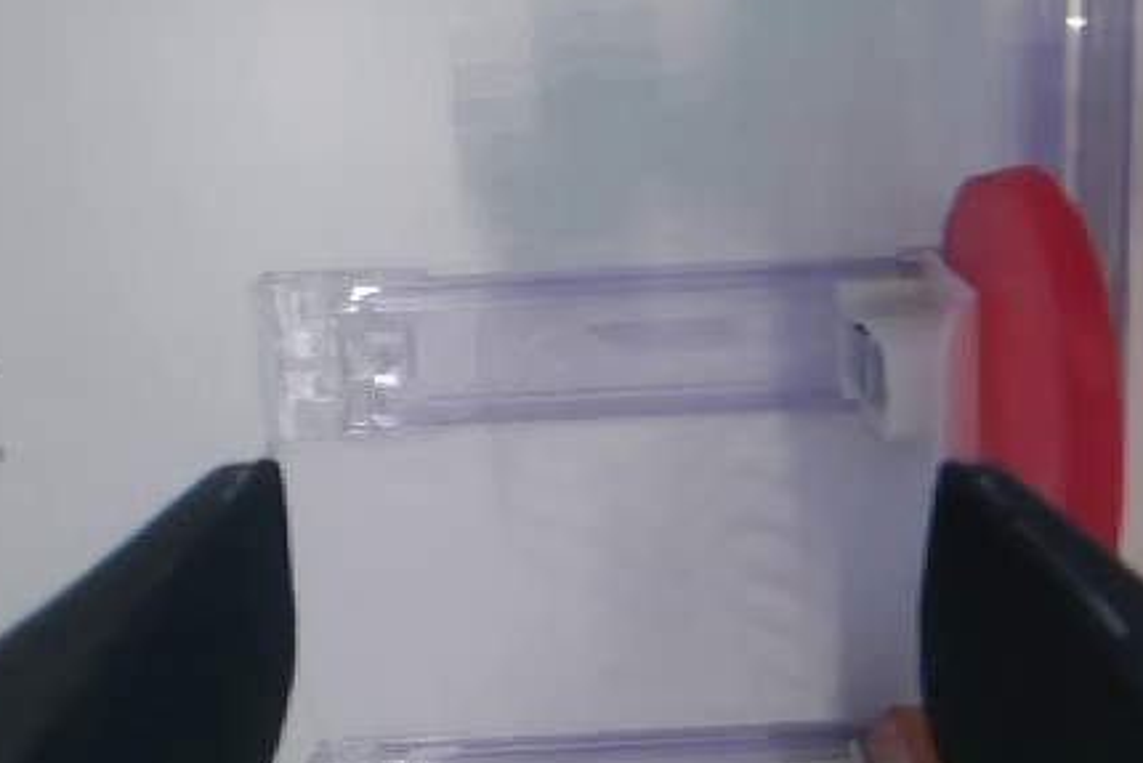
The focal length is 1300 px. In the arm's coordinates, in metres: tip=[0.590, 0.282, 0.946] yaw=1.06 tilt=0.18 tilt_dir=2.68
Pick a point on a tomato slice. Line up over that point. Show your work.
Tomato slice: pixel (1040, 352)
Going straight down, the gripper lands at: (604, 200)
Error right in the image ≈ 0.072 m
Error up in the image ≈ -0.014 m
Image right, in the arm's axes = (cos(yaw), sin(yaw)) = (cos(1.06), sin(1.06)) = (0.489, 0.872)
Image up, in the arm's axes = (-sin(yaw), cos(yaw)) = (-0.872, 0.489)
Move = error right × image right + error up × image up = 0.072 × (0.489, 0.872) + (-0.014) × (-0.872, 0.489) = (0.047, 0.056) m
New position = tip + move = (0.590, 0.282) + (0.047, 0.056) = (0.637, 0.338) m
Length of the move = √(0.047² + 0.056²) = 0.073 m
Lined up already (within 0.02 m)? 0.073 ≥ 0.02, so no
